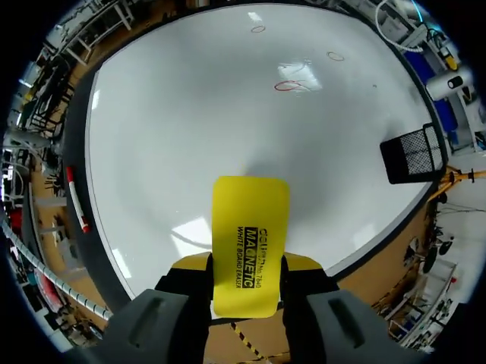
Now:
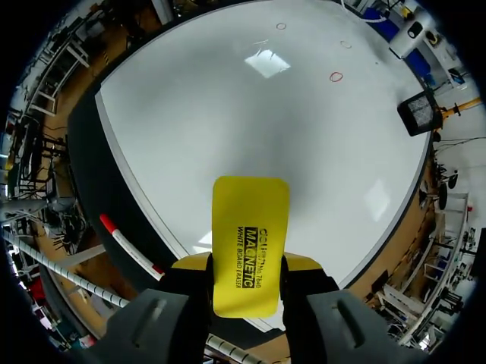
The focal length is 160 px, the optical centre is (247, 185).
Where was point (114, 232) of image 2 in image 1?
[70, 183]
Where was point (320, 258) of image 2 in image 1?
hidden
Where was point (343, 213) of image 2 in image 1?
hidden
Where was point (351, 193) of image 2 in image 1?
hidden
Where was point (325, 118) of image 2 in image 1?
[236, 130]
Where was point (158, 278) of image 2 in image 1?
[82, 226]
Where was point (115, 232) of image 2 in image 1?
[70, 183]
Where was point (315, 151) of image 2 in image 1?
[205, 163]
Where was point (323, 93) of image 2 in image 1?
[252, 102]
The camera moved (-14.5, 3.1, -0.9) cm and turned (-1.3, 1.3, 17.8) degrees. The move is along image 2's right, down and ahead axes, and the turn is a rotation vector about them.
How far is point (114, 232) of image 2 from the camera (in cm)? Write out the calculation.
In image 1: (70, 183)
Lens distortion: too large to triangulate
Depth ≈ 16.8 cm
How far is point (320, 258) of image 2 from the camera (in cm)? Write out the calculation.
In image 1: hidden, so can't triangulate
Depth ≈ 18.2 cm
